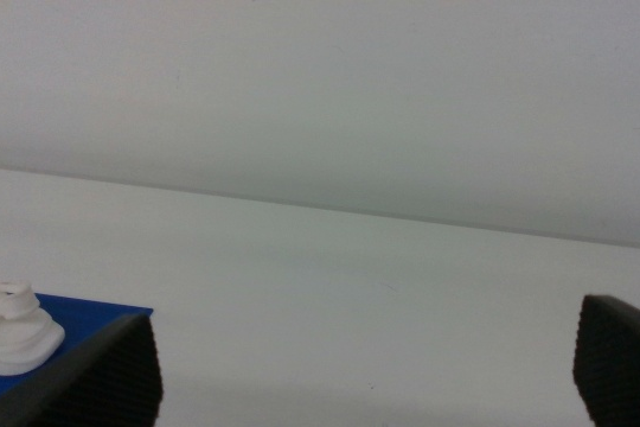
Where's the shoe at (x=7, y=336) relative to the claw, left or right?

Left

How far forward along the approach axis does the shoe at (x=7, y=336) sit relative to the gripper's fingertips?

18.6 cm

